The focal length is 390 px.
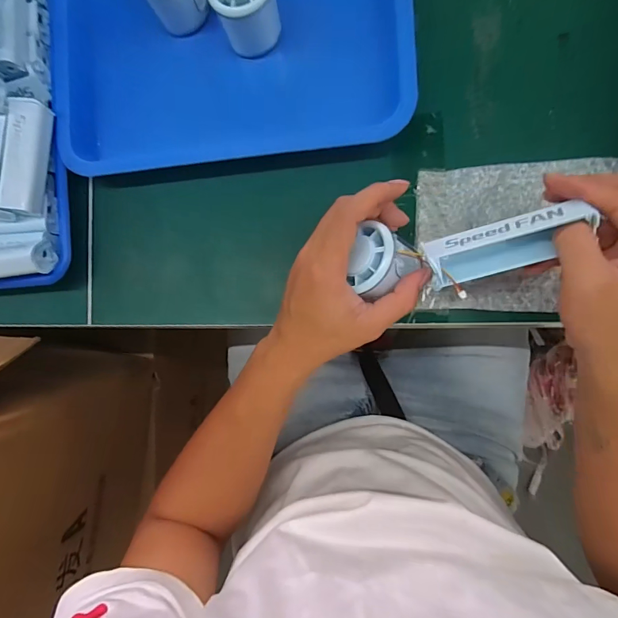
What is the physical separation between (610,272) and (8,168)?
1.566 feet

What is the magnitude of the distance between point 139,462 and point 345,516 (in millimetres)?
448

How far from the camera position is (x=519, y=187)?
34.7cm

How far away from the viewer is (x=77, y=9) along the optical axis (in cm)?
38.3

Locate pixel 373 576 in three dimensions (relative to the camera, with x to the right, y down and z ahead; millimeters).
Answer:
(40, 168, 248)

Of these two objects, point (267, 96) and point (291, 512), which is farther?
point (267, 96)

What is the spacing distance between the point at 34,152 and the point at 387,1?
1.114ft

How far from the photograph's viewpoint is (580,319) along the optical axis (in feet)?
0.865

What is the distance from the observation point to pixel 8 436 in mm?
351

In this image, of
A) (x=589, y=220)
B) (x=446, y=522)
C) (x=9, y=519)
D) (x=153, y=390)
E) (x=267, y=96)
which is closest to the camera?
(x=589, y=220)

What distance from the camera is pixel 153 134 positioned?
0.428 metres

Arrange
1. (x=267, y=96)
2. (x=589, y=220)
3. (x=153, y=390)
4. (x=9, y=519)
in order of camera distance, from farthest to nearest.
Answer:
(x=153, y=390), (x=267, y=96), (x=9, y=519), (x=589, y=220)

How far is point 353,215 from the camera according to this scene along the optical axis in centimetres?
26.2

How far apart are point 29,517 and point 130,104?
0.445m

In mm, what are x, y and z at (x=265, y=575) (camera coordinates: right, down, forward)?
(-28, 170, 247)

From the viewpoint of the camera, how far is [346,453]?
0.379 metres

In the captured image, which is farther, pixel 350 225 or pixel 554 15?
pixel 554 15

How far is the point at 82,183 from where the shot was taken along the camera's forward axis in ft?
1.276

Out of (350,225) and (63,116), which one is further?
(63,116)

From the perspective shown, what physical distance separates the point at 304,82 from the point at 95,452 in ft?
1.722

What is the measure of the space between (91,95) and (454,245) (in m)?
0.380

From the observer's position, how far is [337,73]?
1.377 ft

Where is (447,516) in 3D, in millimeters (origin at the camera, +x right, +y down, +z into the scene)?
(101, 154, 297)
